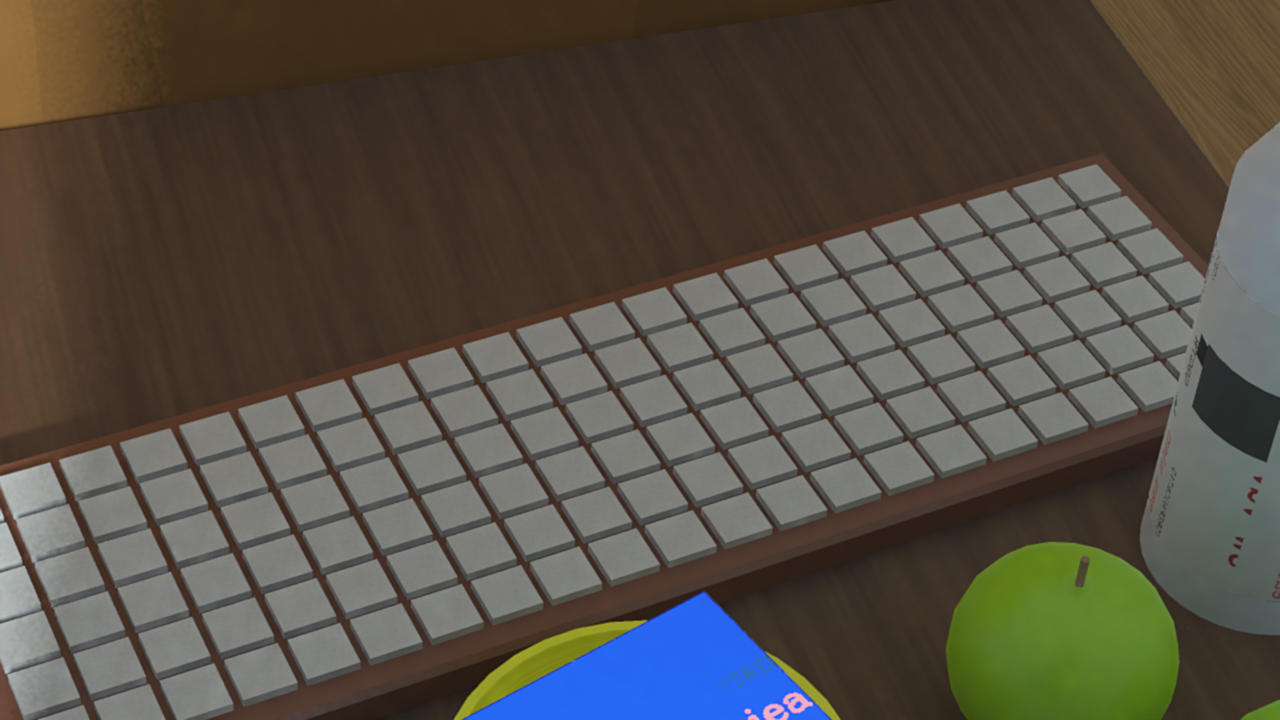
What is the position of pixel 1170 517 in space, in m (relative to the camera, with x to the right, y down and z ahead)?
(0.160, 0.047, 0.790)

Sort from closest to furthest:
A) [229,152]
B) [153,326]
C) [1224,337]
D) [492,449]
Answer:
[1224,337], [492,449], [153,326], [229,152]

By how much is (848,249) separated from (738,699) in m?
0.50

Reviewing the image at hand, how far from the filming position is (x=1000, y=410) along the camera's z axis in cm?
84.0

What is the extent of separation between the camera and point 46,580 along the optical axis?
0.76m

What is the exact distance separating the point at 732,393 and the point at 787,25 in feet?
0.75

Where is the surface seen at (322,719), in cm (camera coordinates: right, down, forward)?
(-8.9, 10.1, 73.9)

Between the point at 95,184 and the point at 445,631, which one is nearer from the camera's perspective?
the point at 445,631

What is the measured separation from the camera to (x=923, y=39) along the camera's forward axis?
101.0 centimetres

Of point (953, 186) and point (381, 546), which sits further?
point (953, 186)

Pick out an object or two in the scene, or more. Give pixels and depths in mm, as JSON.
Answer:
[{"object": "keyboard", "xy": [595, 461], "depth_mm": 813}]

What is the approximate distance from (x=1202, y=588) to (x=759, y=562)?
0.439 ft

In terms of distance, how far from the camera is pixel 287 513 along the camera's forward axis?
791 millimetres

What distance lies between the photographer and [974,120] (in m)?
0.97

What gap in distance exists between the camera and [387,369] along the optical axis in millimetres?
835

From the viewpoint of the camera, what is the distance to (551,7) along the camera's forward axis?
3.226 feet

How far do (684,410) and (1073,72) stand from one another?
259 millimetres

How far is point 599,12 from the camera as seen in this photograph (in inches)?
39.05
